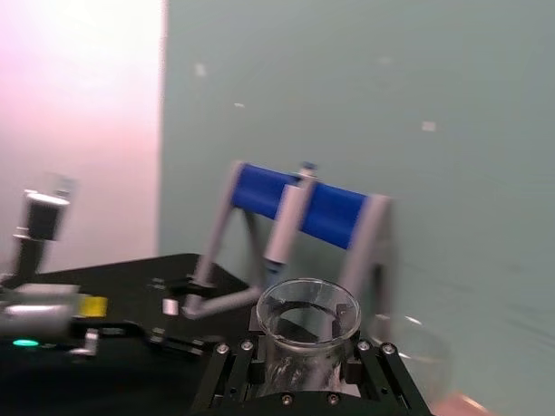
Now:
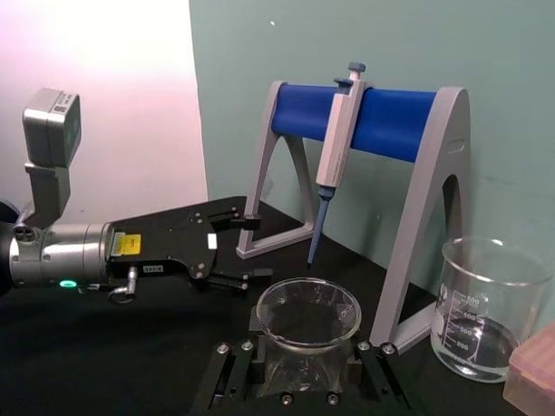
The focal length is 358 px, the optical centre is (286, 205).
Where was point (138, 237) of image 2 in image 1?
[100, 299]
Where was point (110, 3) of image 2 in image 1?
[88, 63]
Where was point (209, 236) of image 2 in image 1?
[166, 301]
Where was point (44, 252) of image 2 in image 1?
[8, 311]
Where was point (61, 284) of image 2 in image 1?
[15, 342]
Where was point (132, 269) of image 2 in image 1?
[91, 331]
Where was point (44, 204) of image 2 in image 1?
[24, 270]
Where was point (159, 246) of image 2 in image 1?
[119, 309]
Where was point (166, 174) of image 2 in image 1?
[118, 225]
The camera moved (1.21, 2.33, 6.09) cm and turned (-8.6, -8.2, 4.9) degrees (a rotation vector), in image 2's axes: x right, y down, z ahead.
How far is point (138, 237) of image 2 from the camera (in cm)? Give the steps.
In image 1: (100, 299)
Lens distortion: small
Corrected for the turn = (100, 299) rotated by (8.6, 8.2, -4.9) degrees = (171, 252)
Shift in x = 171 − 138 = 33 px
Pixels from centre = 171 − 286 = -115 px
Depth = (focal length × move right − pixels from centre × move ahead) / shift = (358 × 1.21 − (-115) × 6.09) / 33 = (433.18 − (-700.35)) / 33 = 1133.53 / 33 = 34.3 cm
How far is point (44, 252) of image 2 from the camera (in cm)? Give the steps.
In image 1: (8, 311)
Lens distortion: small
Corrected for the turn = (8, 311) rotated by (8.6, 8.2, -4.9) degrees = (96, 266)
Shift in x = 96 − 44 = 52 px
Pixels from centre = 96 − 286 = -190 px
Depth = (focal length × move right − pixels from centre × move ahead) / shift = (358 × 1.21 − (-190) × 6.09) / 52 = (433.18 − (-1157.1)) / 52 = 1590.28 / 52 = 30.6 cm
